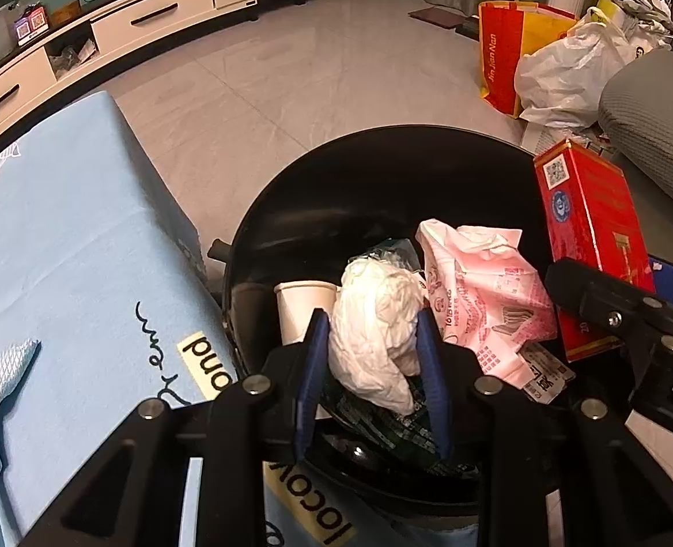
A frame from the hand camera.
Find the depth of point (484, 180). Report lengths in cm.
~23 cm
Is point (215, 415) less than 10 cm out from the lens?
Yes
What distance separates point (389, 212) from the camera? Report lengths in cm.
~26 cm
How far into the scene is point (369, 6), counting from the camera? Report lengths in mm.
~1541 mm
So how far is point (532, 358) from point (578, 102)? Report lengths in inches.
~28 in
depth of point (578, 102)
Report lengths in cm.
~59 cm
